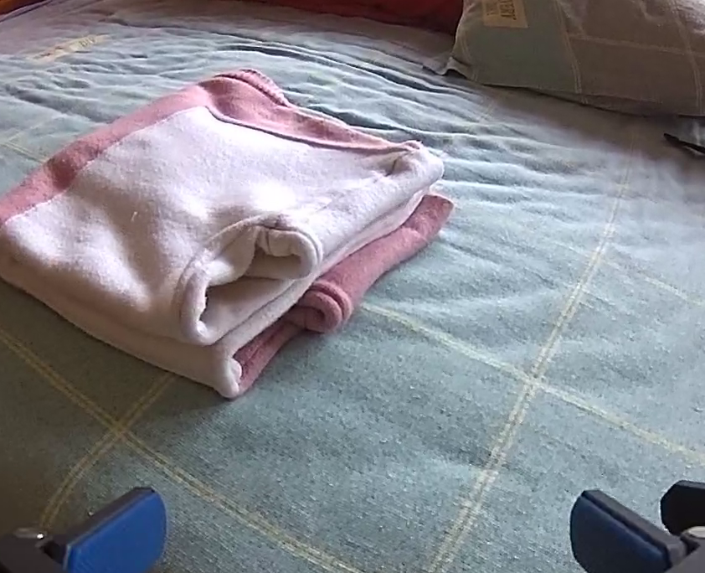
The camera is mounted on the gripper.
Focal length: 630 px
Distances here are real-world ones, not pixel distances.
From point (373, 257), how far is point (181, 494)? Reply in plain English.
Somewhere around 6.9 inches.
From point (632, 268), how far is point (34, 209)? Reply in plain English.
Somewhere around 15.9 inches.
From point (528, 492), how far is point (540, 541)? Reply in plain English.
Somewhere around 1.0 inches.
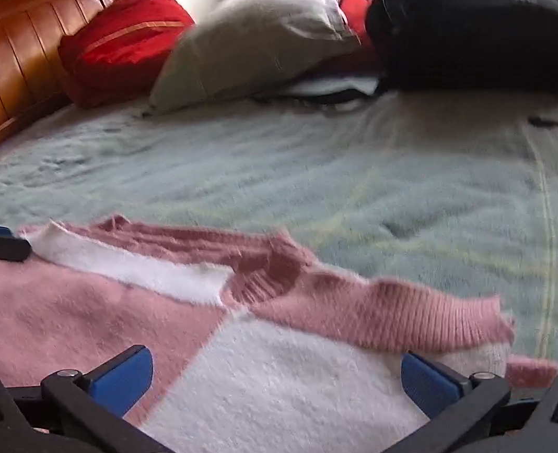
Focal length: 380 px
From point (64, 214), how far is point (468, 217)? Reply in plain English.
Somewhere around 17.0 inches.
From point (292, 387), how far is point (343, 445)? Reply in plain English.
Somewhere around 1.4 inches.
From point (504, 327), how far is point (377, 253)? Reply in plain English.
Somewhere around 4.5 inches.
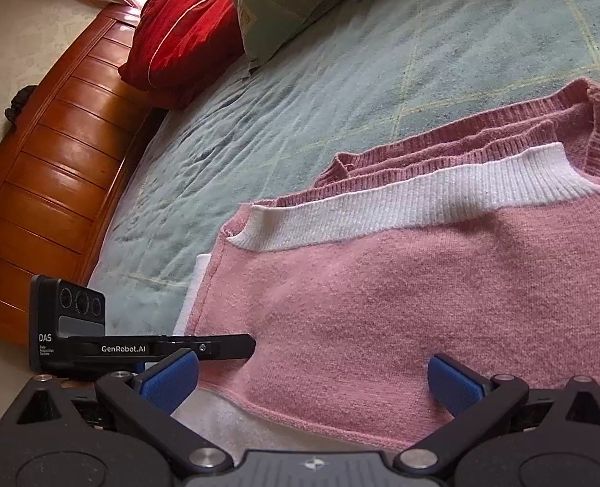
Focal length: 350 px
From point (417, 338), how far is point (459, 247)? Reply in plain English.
Somewhere around 1.9 inches.
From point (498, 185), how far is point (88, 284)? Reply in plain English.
Somewhere around 45.5 inches.
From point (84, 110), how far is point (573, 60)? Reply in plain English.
Somewhere around 57.2 inches.
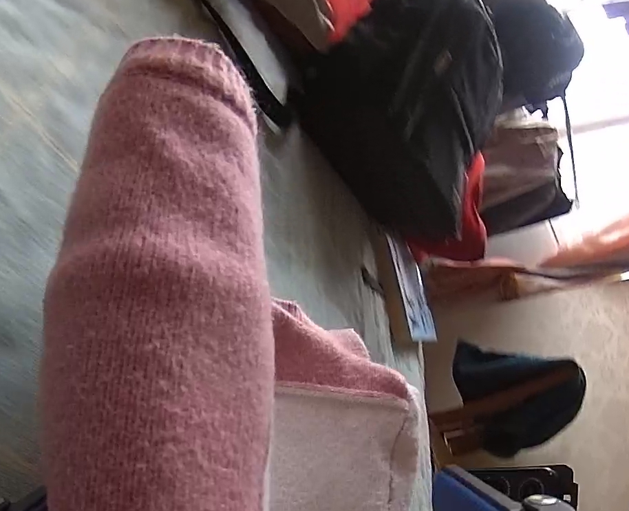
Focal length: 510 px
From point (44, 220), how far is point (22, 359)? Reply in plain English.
Somewhere around 2.7 inches.
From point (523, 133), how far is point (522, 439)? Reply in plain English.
Somewhere around 49.9 inches.
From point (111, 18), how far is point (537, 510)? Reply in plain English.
Somewhere around 14.8 inches.
